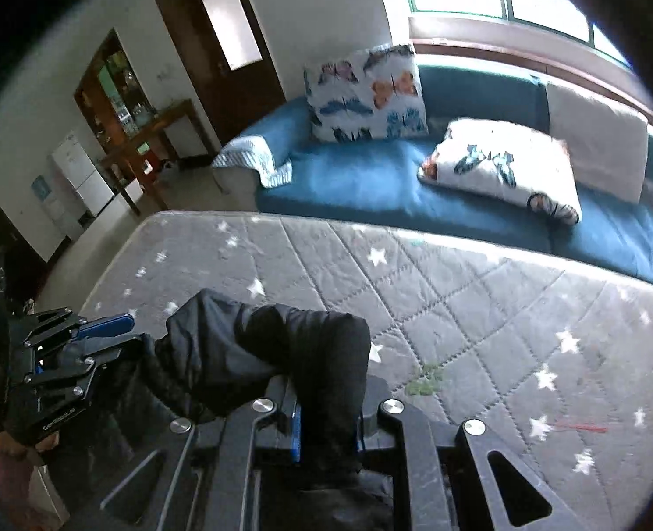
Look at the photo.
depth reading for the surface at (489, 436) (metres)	0.055
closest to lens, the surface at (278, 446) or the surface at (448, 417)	surface at (278, 446)
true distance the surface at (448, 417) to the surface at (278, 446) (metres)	0.124
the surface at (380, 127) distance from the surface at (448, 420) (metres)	1.156
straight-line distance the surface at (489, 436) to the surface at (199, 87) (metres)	2.155
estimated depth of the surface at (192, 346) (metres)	0.150
